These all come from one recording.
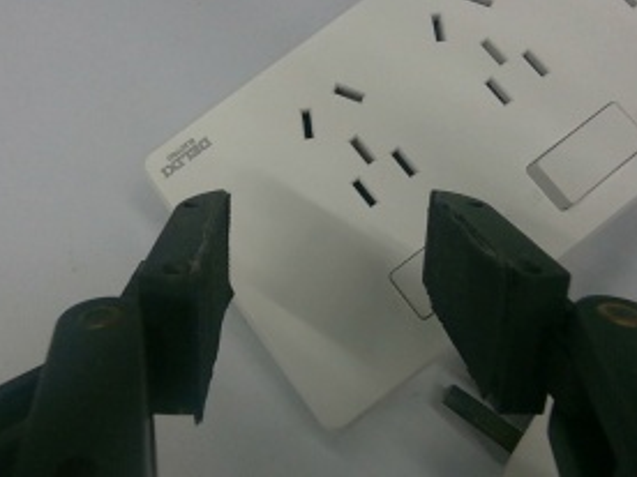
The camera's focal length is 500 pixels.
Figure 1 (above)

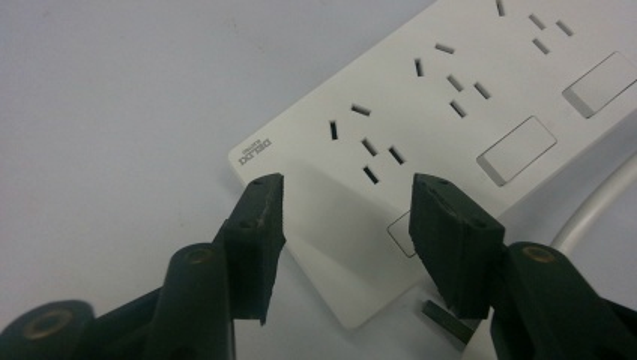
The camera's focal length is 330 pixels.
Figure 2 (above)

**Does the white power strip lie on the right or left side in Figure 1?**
right

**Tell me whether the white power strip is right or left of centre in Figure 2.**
right

